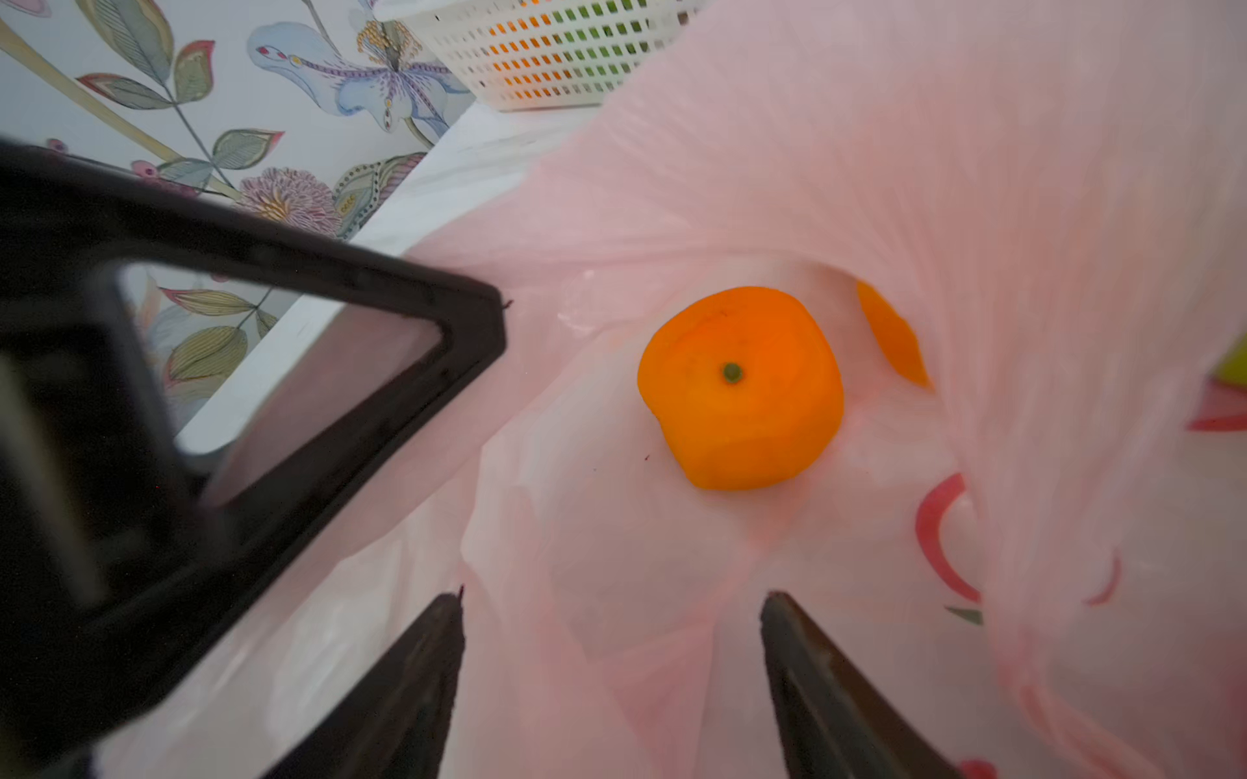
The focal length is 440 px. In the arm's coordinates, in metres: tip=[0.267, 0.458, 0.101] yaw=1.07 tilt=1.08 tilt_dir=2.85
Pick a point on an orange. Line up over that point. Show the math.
Orange: pixel (738, 377)
Spot straight below the gripper: (694, 647)
Gap right in the picture: about 0.033 m
Gap up in the picture: about 0.076 m
Picture right, in the arm's axes = (cos(yaw), sin(yaw)) = (cos(1.07), sin(1.07)) = (0.480, 0.877)
Picture up, in the arm's axes = (-sin(yaw), cos(yaw)) = (-0.877, 0.480)
Move = gap right * picture right + gap up * picture up = 0.033 * (0.480, 0.877) + 0.076 * (-0.877, 0.480) = (-0.051, 0.065) m
Target = tip + move = (0.267, 0.458) + (-0.051, 0.065) = (0.216, 0.523) m
Distance to move = sqrt((-0.051)^2 + 0.065^2) = 0.083 m
Lined up already (within 0.02 m)? 0.083 >= 0.02, so no
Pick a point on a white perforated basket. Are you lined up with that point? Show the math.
White perforated basket: pixel (530, 52)
Spot straight below the gripper: (694, 647)
Gap right in the picture: about -0.074 m
Gap up in the picture: about 0.355 m
Picture right, in the arm's axes = (cos(yaw), sin(yaw)) = (cos(1.07), sin(1.07)) = (0.480, 0.877)
Picture up, in the arm's axes = (-sin(yaw), cos(yaw)) = (-0.877, 0.480)
Move = gap right * picture right + gap up * picture up = -0.074 * (0.480, 0.877) + 0.355 * (-0.877, 0.480) = (-0.347, 0.106) m
Target = tip + move = (0.267, 0.458) + (-0.347, 0.106) = (-0.080, 0.564) m
Distance to move = sqrt((-0.347)^2 + 0.106^2) = 0.363 m
Lined up (within 0.02 m)? 0.363 >= 0.02, so no
